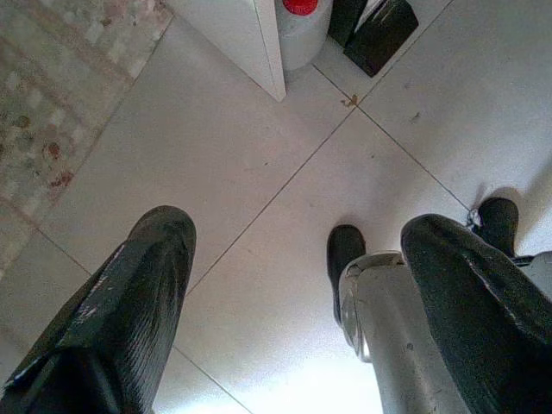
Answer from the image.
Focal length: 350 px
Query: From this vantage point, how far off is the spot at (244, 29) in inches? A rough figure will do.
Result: around 14 inches
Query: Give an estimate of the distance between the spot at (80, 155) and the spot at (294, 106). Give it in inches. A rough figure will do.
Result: around 16 inches
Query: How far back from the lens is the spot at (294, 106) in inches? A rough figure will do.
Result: around 25 inches
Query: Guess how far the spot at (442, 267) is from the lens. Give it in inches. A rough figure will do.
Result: around 3 inches
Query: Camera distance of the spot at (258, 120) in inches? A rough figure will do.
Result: around 25 inches
